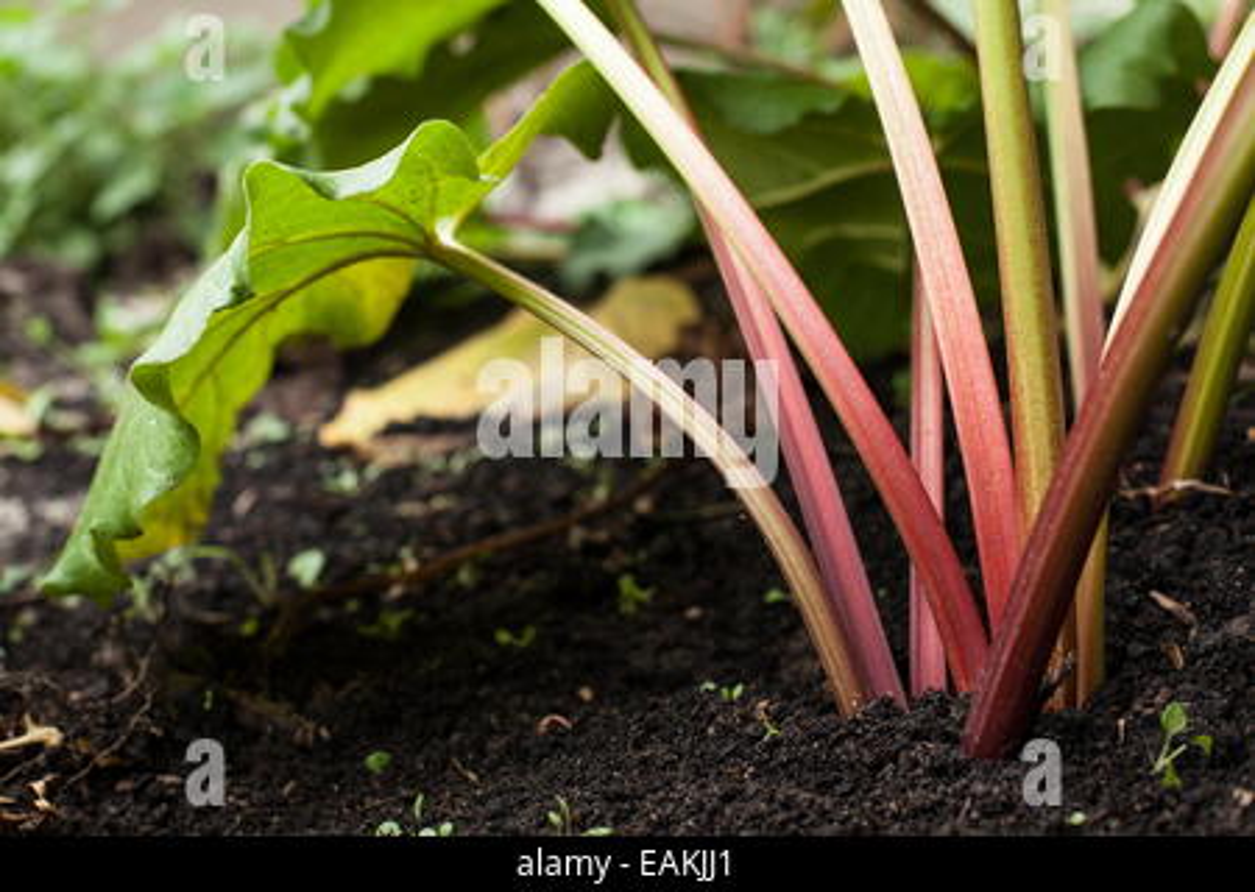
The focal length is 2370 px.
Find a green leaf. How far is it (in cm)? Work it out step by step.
Position in the image: (285, 296)
Endpoints: (46, 586), (575, 68)
Apparent size = √((575 - 46)² + (586 - 68)²) = 740 px
Physical size ≈ 22.8 cm
Distance from the camera = focal length · physical size / apparent size = 2370 · 22.8 / 740 = 73.0 cm
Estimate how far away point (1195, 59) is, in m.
0.87
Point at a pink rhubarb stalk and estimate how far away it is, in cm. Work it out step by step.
Position in the image: (932, 483)
Endpoints: (916, 266), (927, 689)
Apparent size = √((927 - 916)² + (689 - 266)²) = 423 px
Physical size ≈ 13.2 cm
Distance from the camera = focal length · physical size / apparent size = 2370 · 13.2 / 423 = 74.0 cm
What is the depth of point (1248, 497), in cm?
75.6
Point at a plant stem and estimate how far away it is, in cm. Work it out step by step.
Position in the image: (706, 444)
Endpoints: (455, 243), (863, 701)
Apparent size = √((863 - 455)² + (701 - 243)²) = 613 px
Physical size ≈ 18.0 cm
Distance from the camera = focal length · physical size / apparent size = 2370 · 18.0 / 613 = 69.6 cm
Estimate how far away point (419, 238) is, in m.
0.75
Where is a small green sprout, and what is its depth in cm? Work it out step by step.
Position in the image: (1175, 751)
Endpoints: (1169, 787), (1183, 703)
Apparent size = √((1183 - 1169)² + (787 - 703)²) = 85 px
Physical size ≈ 2.3 cm
Distance from the camera = focal length · physical size / apparent size = 2370 · 2.3 / 85 = 64.1 cm
